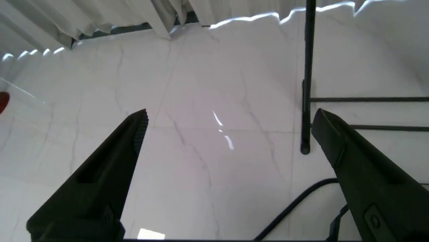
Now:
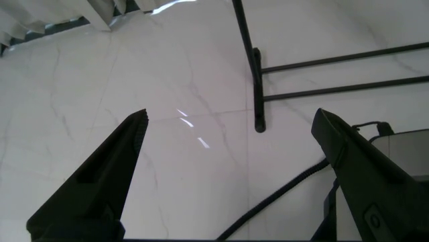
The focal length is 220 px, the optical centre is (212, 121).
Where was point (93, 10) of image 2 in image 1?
[159, 20]
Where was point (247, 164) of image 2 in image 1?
[291, 180]
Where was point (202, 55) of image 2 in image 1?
[255, 75]
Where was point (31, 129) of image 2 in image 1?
[98, 119]
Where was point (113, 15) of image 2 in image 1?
[174, 24]
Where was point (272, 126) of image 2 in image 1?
[316, 150]
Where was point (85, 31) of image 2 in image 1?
[146, 35]
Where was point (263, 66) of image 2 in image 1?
[311, 96]
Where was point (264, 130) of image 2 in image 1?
[308, 152]
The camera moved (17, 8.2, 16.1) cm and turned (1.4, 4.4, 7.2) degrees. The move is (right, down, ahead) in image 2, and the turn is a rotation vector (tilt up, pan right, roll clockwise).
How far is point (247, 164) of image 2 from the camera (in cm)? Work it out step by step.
Same point in image 1: (291, 180)
Lens distortion: small
Without the rotation = (291, 180) rotated by (-1.4, -4.4, -7.2) degrees = (280, 175)
Disparity in x = 280 − 247 = 33 px
Pixels from centre = 280 − 212 = 68 px
Depth = (focal length × move right − pixels from centre × move ahead) ÷ disparity = (220 × 17 − 68 × 16.1) ÷ 33 = (3740 − 1094.8) ÷ 33 = 2645.2 ÷ 33 = 80.2 cm
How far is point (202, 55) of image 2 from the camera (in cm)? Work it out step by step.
Same point in image 1: (255, 75)
Lens distortion: small
Without the rotation = (255, 75) rotated by (-1.4, -4.4, -7.2) degrees = (232, 77)
Disparity in x = 232 − 202 = 30 px
Pixels from centre = 232 − 212 = 20 px
Depth = (focal length × move right − pixels from centre × move ahead) ÷ disparity = (220 × 17 − 20 × 16.1) ÷ 30 = (3740 − 322) ÷ 30 = 3418 ÷ 30 = 113.9 cm
